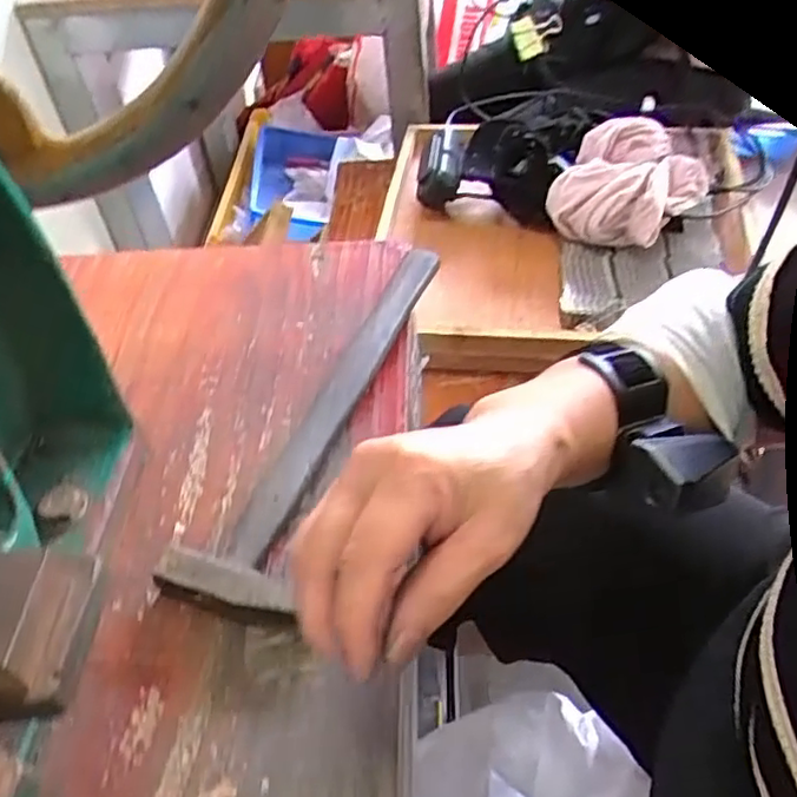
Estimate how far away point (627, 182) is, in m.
0.767
